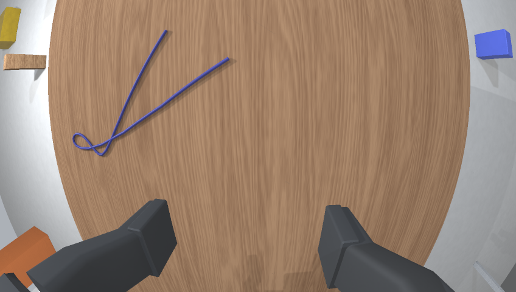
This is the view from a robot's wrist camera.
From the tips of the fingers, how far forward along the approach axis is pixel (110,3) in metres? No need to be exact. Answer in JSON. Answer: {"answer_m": 0.14}
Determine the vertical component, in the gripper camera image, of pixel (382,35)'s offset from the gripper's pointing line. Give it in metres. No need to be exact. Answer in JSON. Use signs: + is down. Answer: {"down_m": -0.12}
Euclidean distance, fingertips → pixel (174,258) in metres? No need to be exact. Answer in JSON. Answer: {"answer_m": 0.24}
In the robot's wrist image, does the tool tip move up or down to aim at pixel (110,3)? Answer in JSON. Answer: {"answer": "up"}
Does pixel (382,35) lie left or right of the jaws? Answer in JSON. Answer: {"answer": "right"}
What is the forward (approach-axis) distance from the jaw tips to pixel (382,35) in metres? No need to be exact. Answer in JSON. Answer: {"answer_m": 0.13}
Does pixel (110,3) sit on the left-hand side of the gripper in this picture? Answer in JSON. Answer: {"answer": true}
